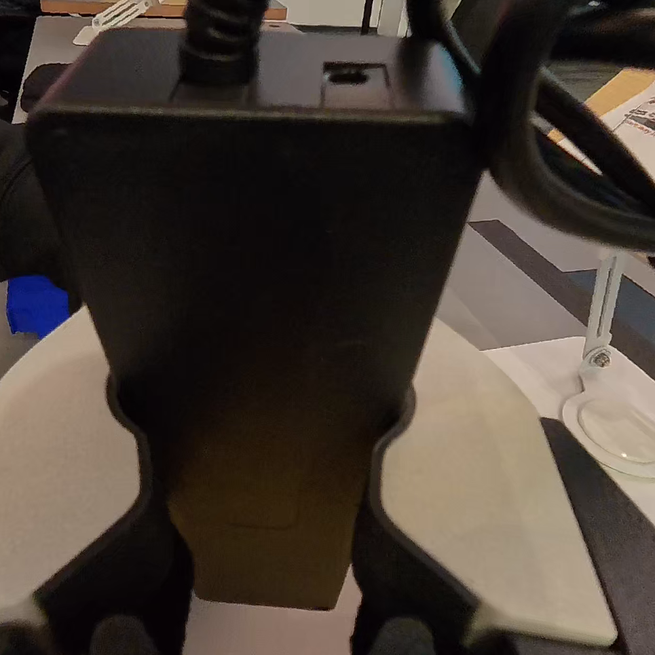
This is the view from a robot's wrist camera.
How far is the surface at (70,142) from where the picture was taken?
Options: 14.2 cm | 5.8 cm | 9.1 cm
5.8 cm
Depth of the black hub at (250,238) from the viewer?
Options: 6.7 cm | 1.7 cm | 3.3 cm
6.7 cm
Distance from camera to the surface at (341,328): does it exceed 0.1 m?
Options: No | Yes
No
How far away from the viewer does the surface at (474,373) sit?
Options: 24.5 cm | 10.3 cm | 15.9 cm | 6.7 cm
10.3 cm
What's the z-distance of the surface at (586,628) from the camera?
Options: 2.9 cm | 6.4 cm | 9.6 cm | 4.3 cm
6.4 cm
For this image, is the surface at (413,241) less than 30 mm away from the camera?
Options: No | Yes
No
